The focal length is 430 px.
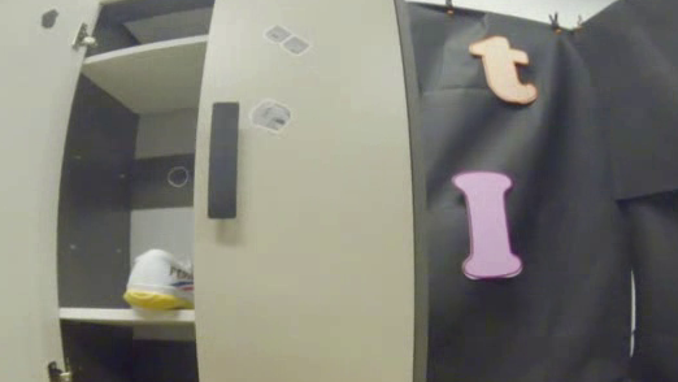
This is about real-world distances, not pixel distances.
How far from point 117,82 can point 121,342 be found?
1.744 feet

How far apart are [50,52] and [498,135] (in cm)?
104.2

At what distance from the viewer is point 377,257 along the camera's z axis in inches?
18.39

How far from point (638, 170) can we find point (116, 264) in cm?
126.5

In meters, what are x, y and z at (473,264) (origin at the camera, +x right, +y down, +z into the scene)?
(0.330, 0.190, 0.968)

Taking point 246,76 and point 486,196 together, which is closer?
point 246,76

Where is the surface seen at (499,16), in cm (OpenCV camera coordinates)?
(53.2, -71.5, 123.9)

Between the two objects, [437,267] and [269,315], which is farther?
[437,267]

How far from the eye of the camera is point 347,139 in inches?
19.52

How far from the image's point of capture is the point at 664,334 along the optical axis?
2.586 feet

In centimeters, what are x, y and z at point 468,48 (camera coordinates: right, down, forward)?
(39.2, -52.4, 119.2)

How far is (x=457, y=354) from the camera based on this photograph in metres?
0.92

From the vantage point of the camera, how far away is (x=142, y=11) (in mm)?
653

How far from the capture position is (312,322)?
44.2cm

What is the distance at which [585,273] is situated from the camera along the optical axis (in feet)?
3.17

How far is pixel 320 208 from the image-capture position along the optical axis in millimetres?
472

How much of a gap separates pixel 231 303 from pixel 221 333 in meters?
0.04

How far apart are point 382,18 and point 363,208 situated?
12.56 inches

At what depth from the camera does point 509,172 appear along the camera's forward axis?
1047 mm

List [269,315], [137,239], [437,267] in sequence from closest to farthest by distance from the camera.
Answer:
[269,315], [137,239], [437,267]

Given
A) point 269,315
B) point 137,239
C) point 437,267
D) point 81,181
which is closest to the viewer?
point 269,315

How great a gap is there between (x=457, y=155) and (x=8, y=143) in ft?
3.21
